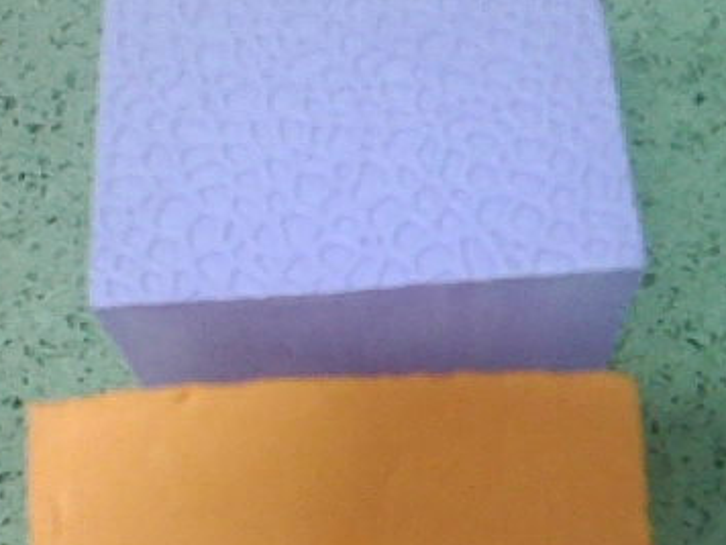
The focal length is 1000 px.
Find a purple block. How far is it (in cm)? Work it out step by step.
Position in the image: (366, 168)
Opposite edges: (96, 173), (629, 173)
Size in the image = 629 - 96 = 533 px
Real size ≈ 6.0 cm
Depth = focal length × real size / size in the image = 1000 × 6.0 / 533 = 11.3 cm
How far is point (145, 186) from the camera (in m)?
0.115
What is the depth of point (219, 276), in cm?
11.0
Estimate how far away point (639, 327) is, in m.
0.168
